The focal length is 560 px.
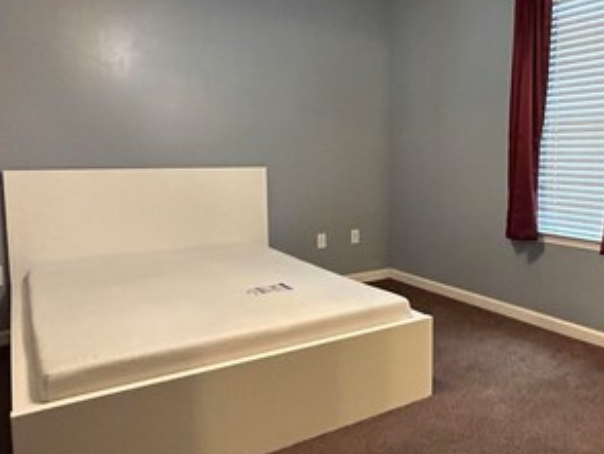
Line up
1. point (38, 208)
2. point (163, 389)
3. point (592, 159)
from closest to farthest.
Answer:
point (163, 389), point (592, 159), point (38, 208)

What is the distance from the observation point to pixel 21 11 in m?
3.41

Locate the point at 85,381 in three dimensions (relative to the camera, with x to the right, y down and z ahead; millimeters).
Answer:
(-597, 446, 1857)

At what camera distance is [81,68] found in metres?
3.56

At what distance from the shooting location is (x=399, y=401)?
232 cm

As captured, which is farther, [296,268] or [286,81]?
[286,81]

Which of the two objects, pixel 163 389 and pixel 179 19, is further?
pixel 179 19

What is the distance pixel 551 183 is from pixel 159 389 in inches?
91.8

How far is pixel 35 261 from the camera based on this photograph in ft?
11.6

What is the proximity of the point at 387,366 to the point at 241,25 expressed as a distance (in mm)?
2629

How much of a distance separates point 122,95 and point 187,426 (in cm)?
233

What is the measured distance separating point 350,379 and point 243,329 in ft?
1.50

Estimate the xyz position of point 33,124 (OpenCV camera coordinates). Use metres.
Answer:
(-1.41, -0.58, 3.51)

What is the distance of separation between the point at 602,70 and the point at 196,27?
253 centimetres

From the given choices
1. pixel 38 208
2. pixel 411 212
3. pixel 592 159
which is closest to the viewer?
pixel 592 159

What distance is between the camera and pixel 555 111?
296 cm

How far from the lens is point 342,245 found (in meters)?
4.45

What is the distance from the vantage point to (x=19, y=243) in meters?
3.50

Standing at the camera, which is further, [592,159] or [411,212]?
[411,212]

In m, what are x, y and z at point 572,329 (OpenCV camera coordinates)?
(1.55, 0.60, 2.96)

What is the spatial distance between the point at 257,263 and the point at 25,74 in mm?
1641

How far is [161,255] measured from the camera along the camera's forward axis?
355 cm

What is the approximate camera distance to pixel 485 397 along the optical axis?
2366 mm
